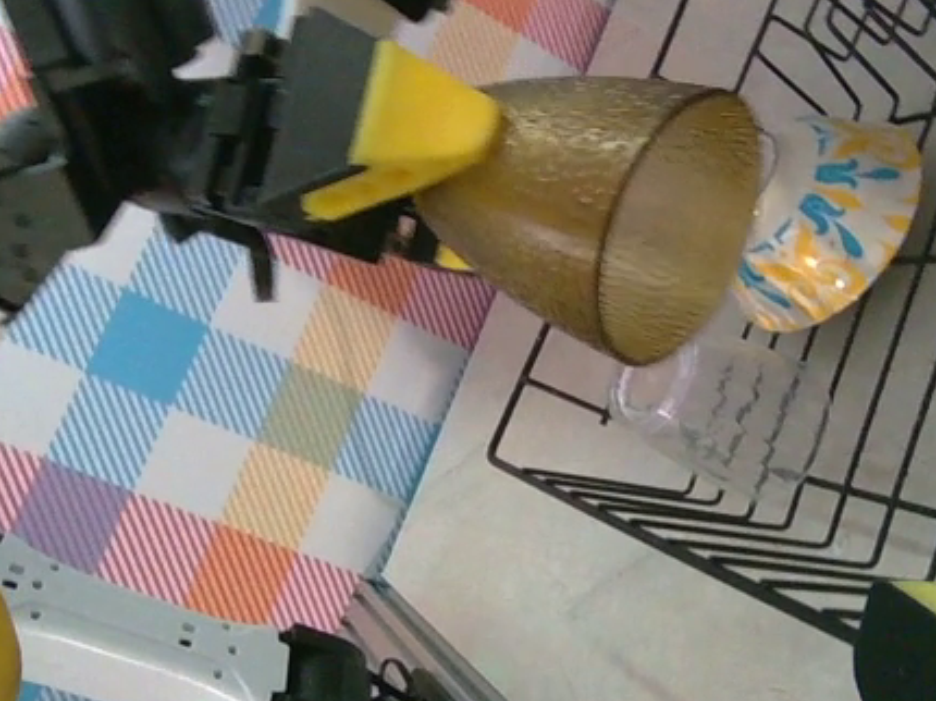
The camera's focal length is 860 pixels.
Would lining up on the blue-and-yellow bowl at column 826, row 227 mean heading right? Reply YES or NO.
YES
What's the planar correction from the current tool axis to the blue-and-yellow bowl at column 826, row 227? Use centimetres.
right by 18.3 centimeters, down by 6.9 centimeters
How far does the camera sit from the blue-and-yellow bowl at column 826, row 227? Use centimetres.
39.3 centimeters
